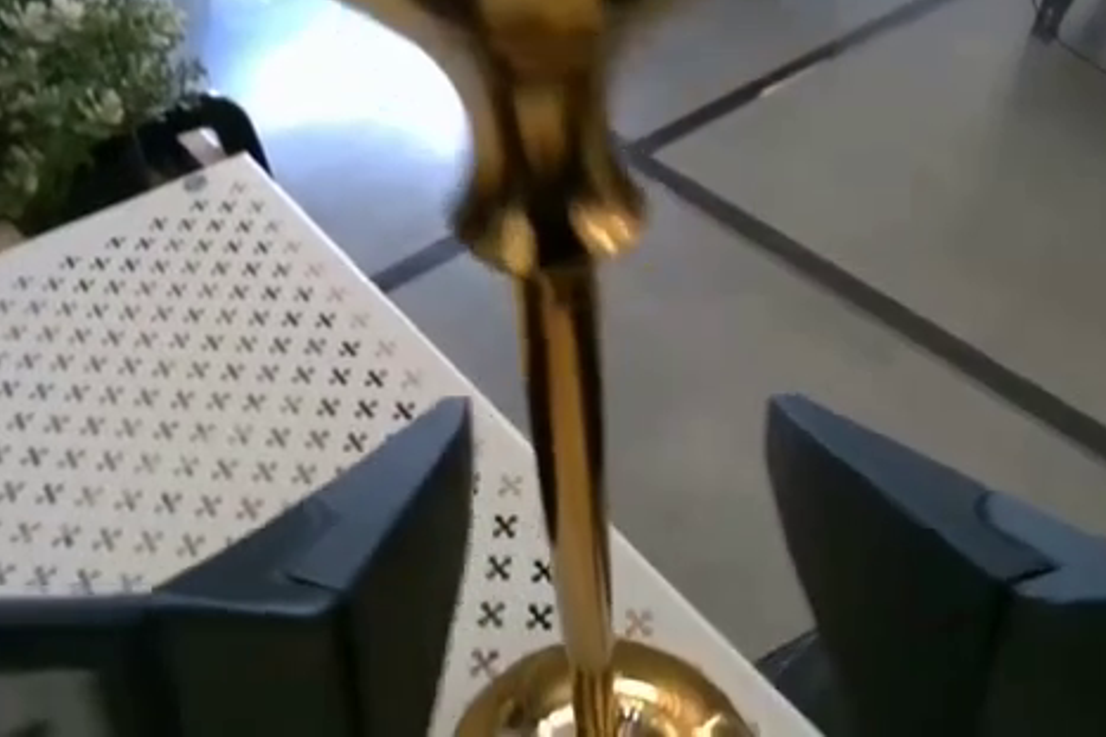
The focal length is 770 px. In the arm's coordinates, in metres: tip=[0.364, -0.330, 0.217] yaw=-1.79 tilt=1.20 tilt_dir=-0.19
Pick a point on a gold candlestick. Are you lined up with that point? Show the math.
Gold candlestick: pixel (550, 290)
Going straight down, the gripper lands at: (638, 655)
Gap right in the picture: about -0.009 m
Gap up in the picture: about -0.020 m, after correcting for the viewing angle (in raw pixels, the point is above the landing spot)
Picture right, in the arm's axes = (cos(yaw), sin(yaw)) = (cos(-1.79), sin(-1.79)) = (-0.217, -0.976)
Picture up, in the arm's axes = (-sin(yaw), cos(yaw)) = (0.976, -0.217)
Move = gap right * picture right + gap up * picture up = -0.009 * (-0.217, -0.976) + (-0.020) * (0.976, -0.217) = (-0.018, 0.013) m
New position = tip + move = (0.364, -0.330) + (-0.018, 0.013) = (0.346, -0.317) m
Length of the move = sqrt((-0.018)^2 + 0.013^2) = 0.022 m
Lined up (within 0.02 m)? 0.022 >= 0.02, so no
